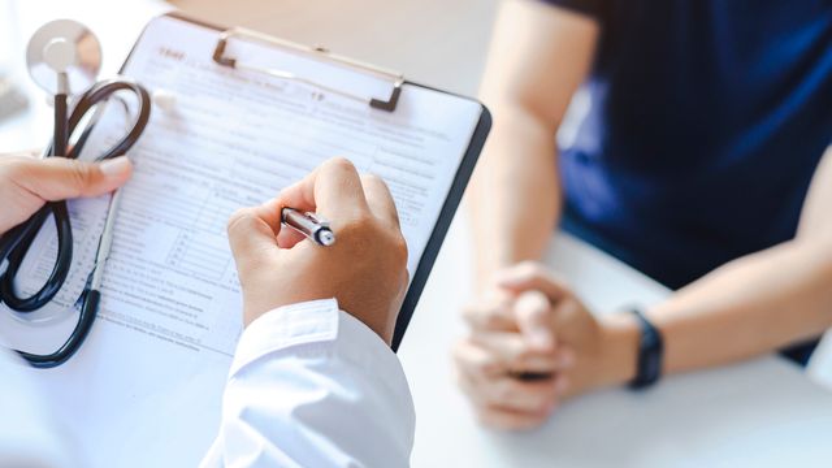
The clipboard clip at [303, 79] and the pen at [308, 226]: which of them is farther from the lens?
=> It would be the clipboard clip.
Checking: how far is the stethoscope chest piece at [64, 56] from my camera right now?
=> Around 738 millimeters.
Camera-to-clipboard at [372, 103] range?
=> The depth is 695 millimeters.
